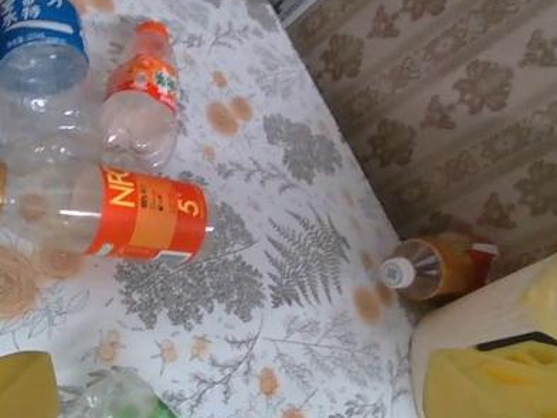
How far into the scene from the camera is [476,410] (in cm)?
8.1

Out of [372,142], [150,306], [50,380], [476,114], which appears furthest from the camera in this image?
[372,142]

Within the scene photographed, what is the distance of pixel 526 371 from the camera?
8.6 cm

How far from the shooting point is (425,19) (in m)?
0.703

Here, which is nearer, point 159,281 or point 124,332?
point 124,332

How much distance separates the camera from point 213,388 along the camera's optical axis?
15.53 inches

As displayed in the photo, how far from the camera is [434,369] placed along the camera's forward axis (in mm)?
95

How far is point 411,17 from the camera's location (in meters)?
0.712

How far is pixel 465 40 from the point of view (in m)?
0.680

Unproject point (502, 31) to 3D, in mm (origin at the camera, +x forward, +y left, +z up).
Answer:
(656, -261, 208)

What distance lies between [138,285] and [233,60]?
1.032 ft

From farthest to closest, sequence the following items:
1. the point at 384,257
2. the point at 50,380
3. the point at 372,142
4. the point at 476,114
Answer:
the point at 372,142 > the point at 476,114 > the point at 384,257 > the point at 50,380

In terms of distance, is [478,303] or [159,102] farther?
[478,303]

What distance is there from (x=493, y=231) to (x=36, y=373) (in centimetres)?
68.8

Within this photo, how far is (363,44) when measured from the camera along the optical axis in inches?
29.78

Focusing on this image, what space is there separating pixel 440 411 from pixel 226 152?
17.52 inches

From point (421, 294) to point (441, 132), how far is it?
23.0 cm

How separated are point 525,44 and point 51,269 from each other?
0.570 metres

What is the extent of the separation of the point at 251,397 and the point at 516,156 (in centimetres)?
44.3

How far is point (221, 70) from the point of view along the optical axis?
0.583 meters

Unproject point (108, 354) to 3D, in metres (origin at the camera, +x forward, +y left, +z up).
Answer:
(0.348, 0.108, -0.093)

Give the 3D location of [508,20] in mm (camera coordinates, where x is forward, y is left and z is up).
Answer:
(649, -266, 219)
